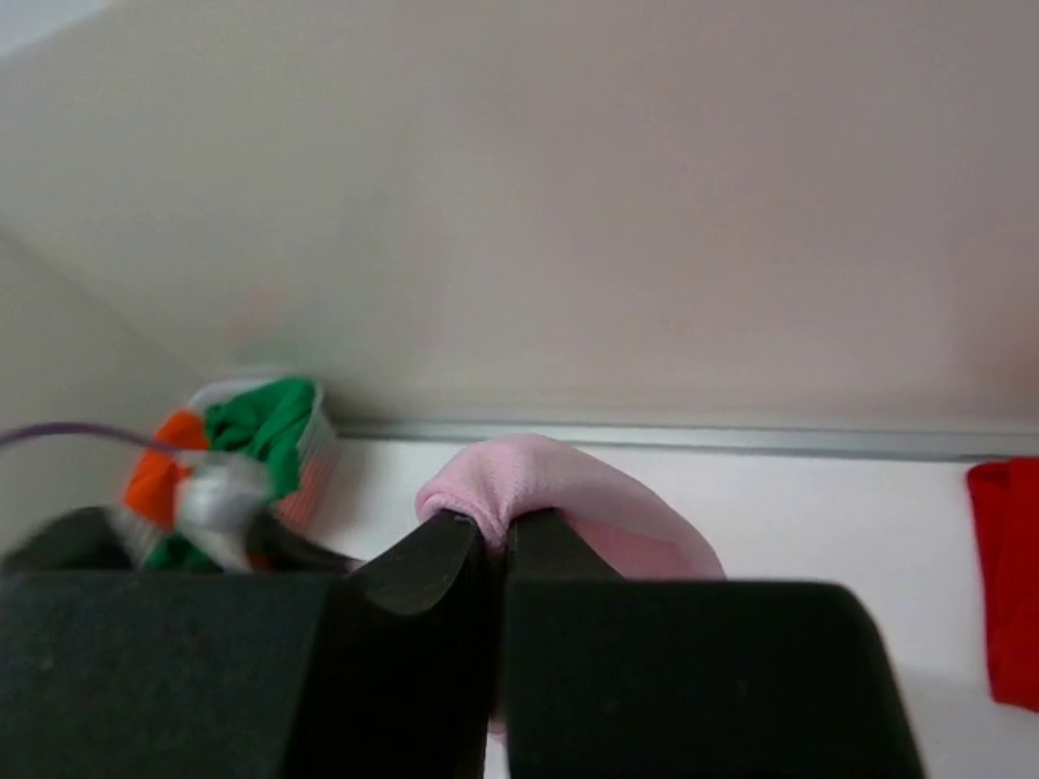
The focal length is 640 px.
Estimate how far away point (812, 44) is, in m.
0.336
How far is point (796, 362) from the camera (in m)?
0.571
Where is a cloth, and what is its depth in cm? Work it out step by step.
Location: (1004, 487)
Opposite edges: (1002, 463), (1002, 701)
Size in the image = 701 - 463 = 238 px
True size ≈ 19.0 cm
Depth = focal length * true size / size in the image = 640 * 19.0 / 238 = 51.1 cm
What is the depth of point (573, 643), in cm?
3.2
